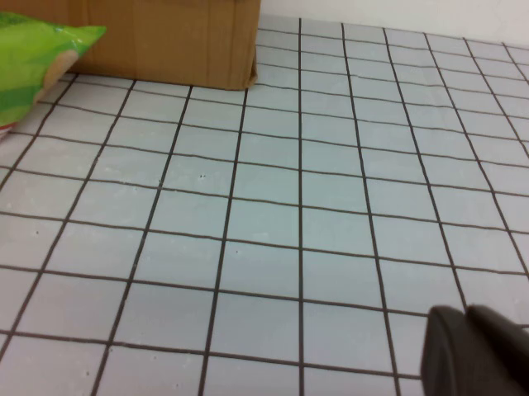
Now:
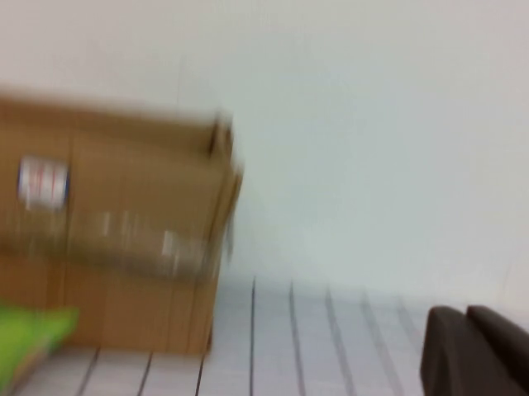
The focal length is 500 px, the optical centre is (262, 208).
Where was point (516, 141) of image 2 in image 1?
out of view
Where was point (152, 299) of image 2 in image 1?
[188, 21]
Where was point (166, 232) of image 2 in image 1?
out of view
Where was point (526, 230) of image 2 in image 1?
out of view
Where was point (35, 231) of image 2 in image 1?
out of view
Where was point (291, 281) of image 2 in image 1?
[341, 23]
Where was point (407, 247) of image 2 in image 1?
out of view
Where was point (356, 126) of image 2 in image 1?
out of view
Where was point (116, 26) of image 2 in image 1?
out of view
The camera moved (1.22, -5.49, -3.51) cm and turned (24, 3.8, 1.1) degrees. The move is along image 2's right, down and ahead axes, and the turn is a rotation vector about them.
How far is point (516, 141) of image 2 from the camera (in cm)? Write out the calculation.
In image 1: out of view, so can't triangulate
Estimated depth ≈ 58.0 cm
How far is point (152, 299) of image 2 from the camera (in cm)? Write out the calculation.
In image 1: (188, 21)
Lens distortion: small
Corrected for the turn = (188, 21) rotated by (-24, -3.8, -1.1) degrees = (157, 239)
Parallax in y = 239 - 299 = -60 px
Pixels from centre = 239 - 208 = 31 px
Depth = (focal length × move down - pixels from centre × move ahead) / parallax = (500 × (-5.49) - 31 × (-3.51)) / (-60) = (-2745 - (-108.81)) / (-60) = -2636.19 / (-60) = 43.9 cm
